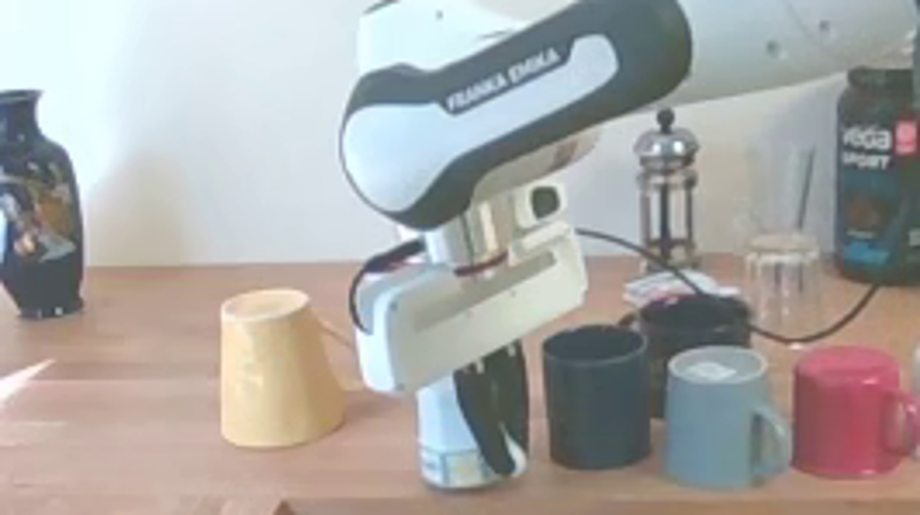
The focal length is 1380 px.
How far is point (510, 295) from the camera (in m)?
1.004
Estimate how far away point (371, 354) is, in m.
0.944
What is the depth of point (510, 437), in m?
1.045
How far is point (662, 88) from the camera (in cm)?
69.7
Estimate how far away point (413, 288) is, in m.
0.941
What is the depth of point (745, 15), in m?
0.671
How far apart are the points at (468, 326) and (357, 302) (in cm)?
9.0
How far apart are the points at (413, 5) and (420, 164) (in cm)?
15.6
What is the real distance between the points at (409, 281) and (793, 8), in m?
0.362
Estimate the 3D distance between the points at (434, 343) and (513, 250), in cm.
9.5
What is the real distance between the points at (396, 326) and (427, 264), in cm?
5.3
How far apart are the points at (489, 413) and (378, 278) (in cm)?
14.1
